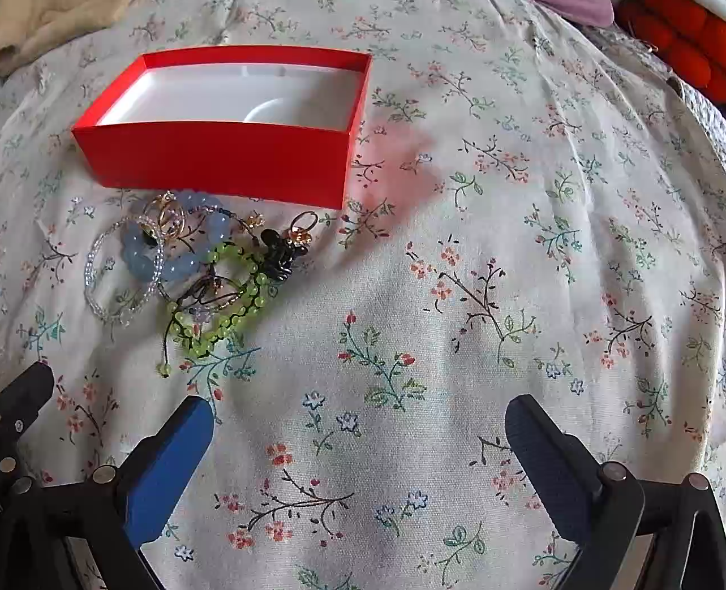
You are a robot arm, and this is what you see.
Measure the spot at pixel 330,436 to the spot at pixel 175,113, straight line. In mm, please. About 209 millimetres, straight-line.
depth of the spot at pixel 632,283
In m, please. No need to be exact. The depth is 0.19 metres.
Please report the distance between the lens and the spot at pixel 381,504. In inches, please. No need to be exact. Around 5 inches.
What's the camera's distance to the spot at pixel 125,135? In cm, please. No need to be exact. The spot at pixel 125,135 sits about 15 centimetres away.
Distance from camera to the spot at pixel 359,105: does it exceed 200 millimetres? nope
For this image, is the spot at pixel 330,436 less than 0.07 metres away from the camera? nope
